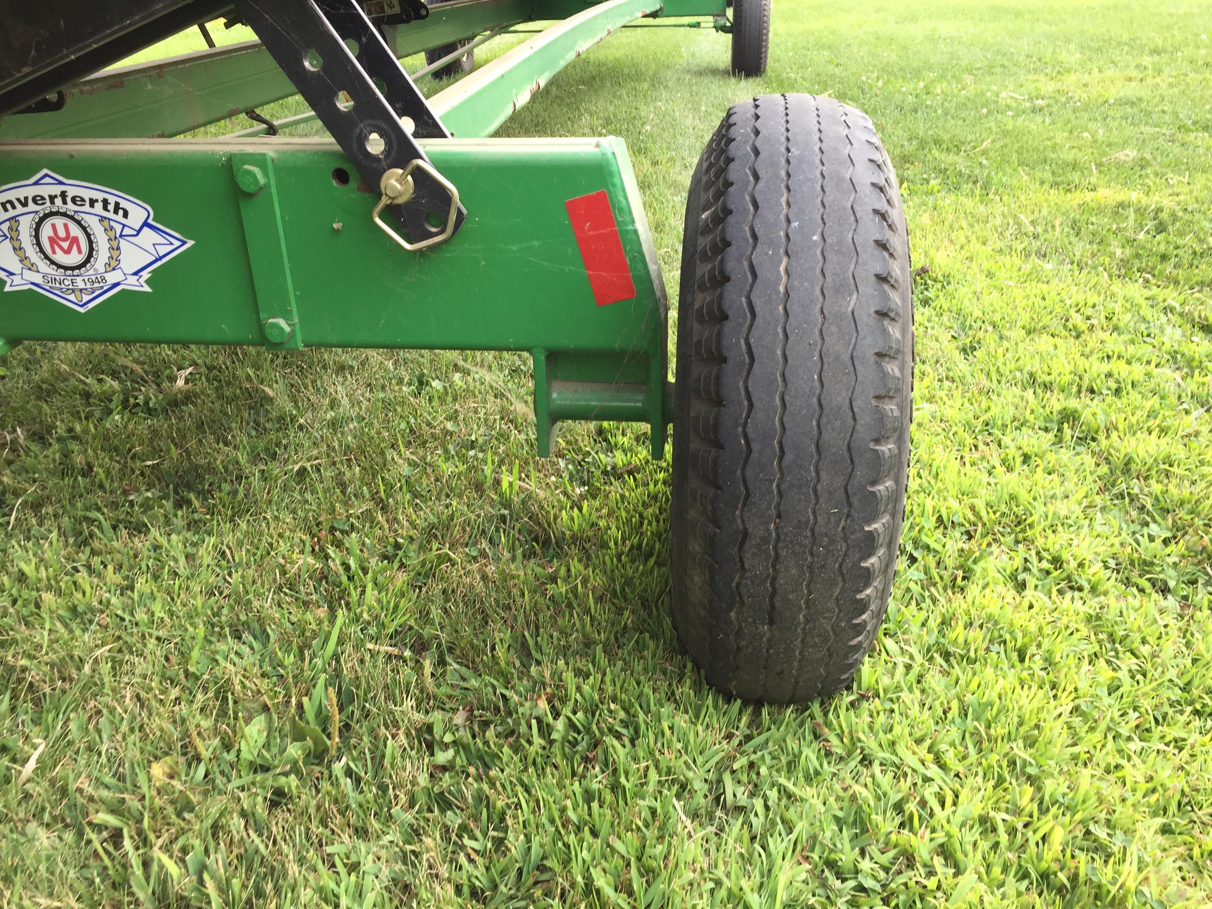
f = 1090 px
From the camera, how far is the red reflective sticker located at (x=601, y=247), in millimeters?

1155 millimeters

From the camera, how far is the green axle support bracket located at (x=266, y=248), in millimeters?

1172 millimeters

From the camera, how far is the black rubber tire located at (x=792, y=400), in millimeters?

1013 millimeters

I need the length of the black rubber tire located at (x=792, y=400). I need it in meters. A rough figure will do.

0.58 meters

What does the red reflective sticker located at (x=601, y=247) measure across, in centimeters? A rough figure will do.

5 centimeters

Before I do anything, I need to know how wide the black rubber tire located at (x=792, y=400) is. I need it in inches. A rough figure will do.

9 inches

